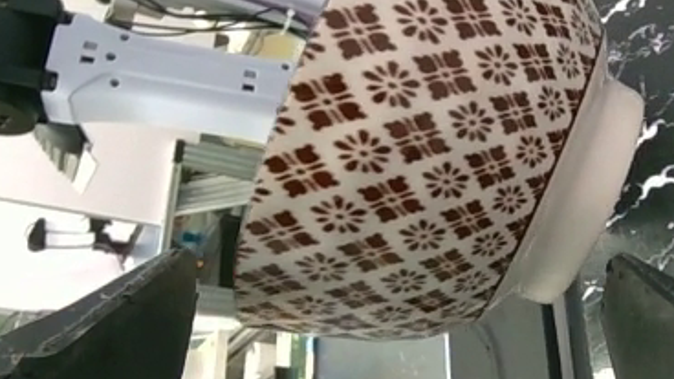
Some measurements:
How far apart sideways are the gripper tips and the brown patterned bowl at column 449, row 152, and in what direction (millimetres)? Answer in a sentence. The side offset from the fingertips to the brown patterned bowl works out to 10 millimeters right.
